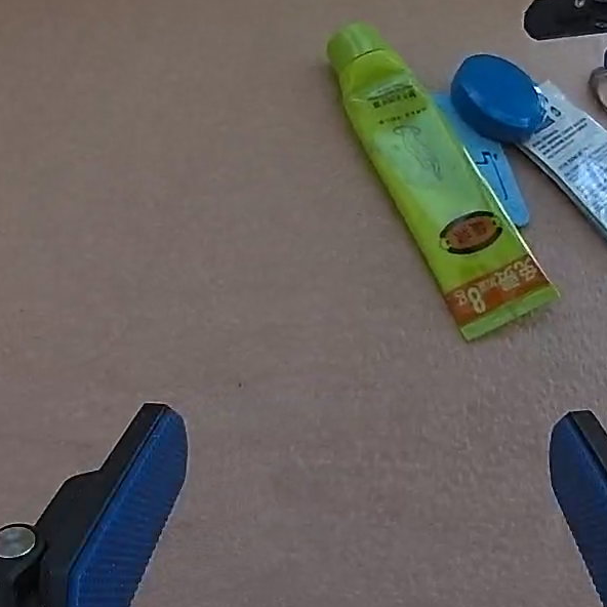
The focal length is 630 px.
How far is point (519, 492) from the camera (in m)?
0.22
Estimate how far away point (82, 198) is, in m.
0.23
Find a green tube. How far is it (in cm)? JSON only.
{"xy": [481, 265], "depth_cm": 25.7}
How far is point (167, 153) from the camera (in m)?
0.26
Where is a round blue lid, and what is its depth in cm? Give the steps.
Location: (493, 93)
Edge pixels: (462, 63), (532, 134)
Apparent size = sqrt((532 - 462)**2 + (134 - 63)**2) = 100 px
Physical size ~ 4.9 cm
Depth = focal length * physical size / apparent size = 630 * 4.9 / 100 = 30.9 cm
